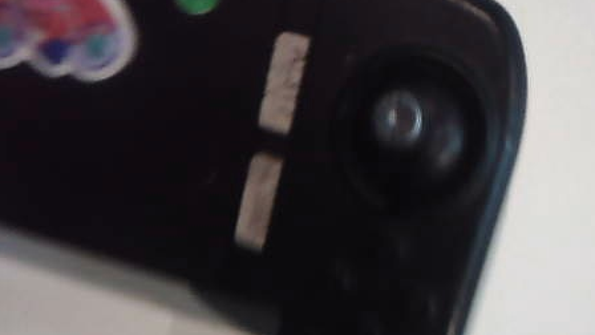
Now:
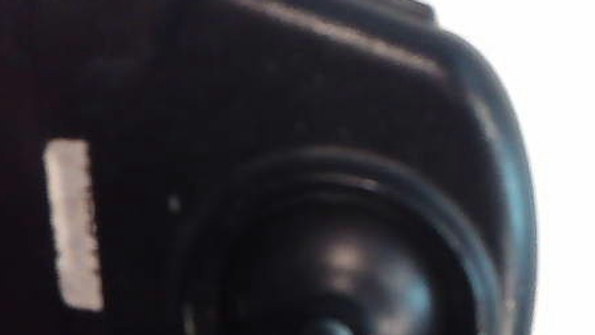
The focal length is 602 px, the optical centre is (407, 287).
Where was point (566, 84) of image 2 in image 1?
[556, 45]
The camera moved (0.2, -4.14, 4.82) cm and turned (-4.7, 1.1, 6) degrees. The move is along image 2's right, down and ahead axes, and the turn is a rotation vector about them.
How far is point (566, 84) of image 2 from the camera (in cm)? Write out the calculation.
Same point in image 1: (556, 45)
Lens distortion: small
Without the rotation = (556, 45) rotated by (4.7, -1.1, -6) degrees = (520, -28)
Disparity in y = -28 - 84 = -112 px
Pixels from centre = -28 - 287 = -315 px
Depth = (focal length × move down - pixels from centre × move ahead) / disparity = (602 × (-4.14) - (-315) × 4.82) / (-112) = (-2492.28 - (-1518.3)) / (-112) = -973.98 / (-112) = 8.7 cm
